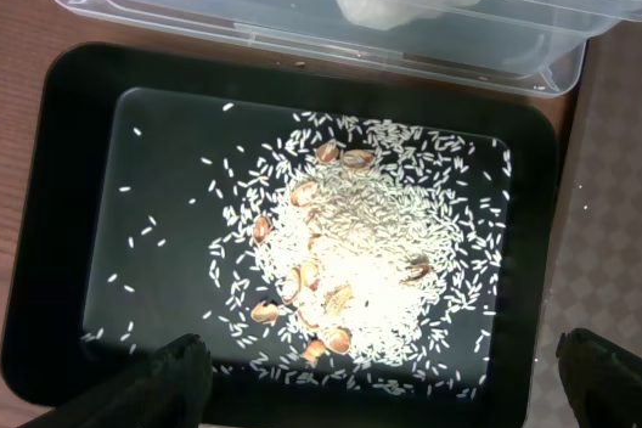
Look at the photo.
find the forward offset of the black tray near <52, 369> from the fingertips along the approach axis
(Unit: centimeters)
Estimated 8.4 centimeters.
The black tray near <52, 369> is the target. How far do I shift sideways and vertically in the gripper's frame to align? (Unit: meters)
It's 0.180 meters to the left and 0.099 meters down in the gripper's frame.
